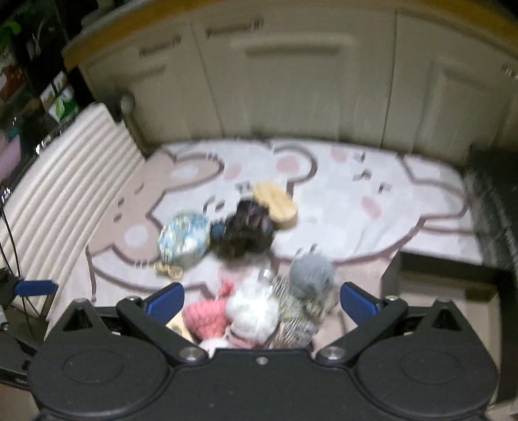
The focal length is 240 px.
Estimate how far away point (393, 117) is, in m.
0.373
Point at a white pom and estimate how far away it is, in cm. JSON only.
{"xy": [252, 310], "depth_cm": 22.9}
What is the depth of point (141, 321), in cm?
6.7
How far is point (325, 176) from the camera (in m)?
0.415
